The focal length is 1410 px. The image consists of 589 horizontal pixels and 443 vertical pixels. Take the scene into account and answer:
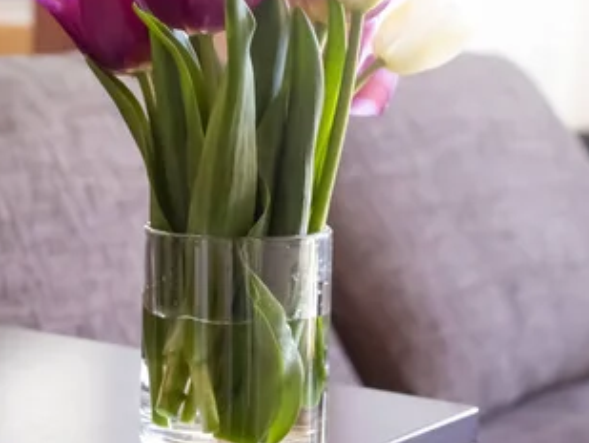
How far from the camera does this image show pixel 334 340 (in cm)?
144

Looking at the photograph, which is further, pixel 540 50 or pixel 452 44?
pixel 540 50

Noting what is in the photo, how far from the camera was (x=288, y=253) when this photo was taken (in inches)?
26.1

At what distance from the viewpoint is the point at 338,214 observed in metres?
1.49

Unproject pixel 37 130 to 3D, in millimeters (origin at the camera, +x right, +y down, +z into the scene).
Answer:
(-221, -78, 1198)

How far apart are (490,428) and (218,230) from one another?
0.85 meters

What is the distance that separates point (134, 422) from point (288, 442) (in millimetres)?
117

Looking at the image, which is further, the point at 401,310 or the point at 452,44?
the point at 401,310

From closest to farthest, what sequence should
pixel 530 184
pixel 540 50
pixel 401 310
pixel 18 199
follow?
pixel 18 199 < pixel 401 310 < pixel 530 184 < pixel 540 50

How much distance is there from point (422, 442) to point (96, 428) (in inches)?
6.9

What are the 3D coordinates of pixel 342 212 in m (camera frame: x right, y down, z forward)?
(0.05, -0.01, 1.49)

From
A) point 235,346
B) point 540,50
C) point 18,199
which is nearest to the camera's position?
point 235,346

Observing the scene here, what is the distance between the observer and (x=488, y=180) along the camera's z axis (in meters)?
1.65

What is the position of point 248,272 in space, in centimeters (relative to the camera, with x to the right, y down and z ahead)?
(-2, 2, 65)

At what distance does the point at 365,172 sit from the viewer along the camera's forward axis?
153 cm

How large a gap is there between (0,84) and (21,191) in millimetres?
144

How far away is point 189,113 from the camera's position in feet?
2.21

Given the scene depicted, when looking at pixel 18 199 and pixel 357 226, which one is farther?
pixel 357 226

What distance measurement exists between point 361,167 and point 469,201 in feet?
0.50

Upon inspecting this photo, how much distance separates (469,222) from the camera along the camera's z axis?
1.59 meters

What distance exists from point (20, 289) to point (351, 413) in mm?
385

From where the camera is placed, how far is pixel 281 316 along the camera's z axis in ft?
2.14

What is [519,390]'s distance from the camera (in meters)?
1.52
